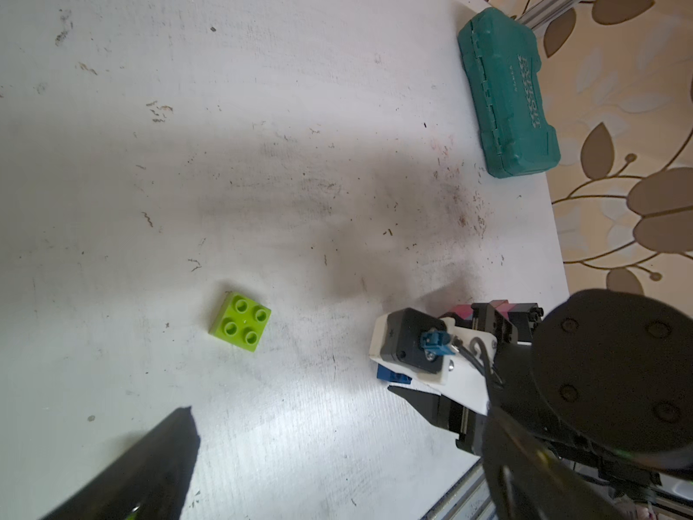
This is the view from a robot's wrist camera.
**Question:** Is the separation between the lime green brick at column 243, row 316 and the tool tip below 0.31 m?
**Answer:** yes

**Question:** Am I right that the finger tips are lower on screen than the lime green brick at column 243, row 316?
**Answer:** yes

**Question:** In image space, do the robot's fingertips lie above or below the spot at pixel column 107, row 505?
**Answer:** above

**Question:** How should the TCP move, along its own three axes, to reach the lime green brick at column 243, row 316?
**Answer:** left: 0.069 m / down: 0.041 m / forward: 0.107 m

